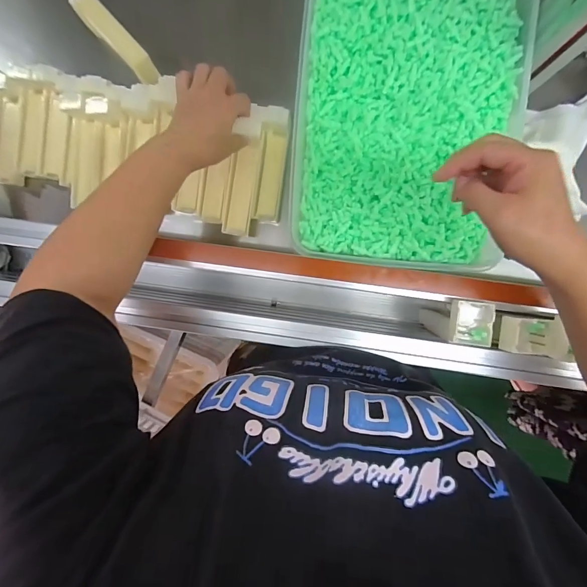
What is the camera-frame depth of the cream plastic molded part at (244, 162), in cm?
45.3
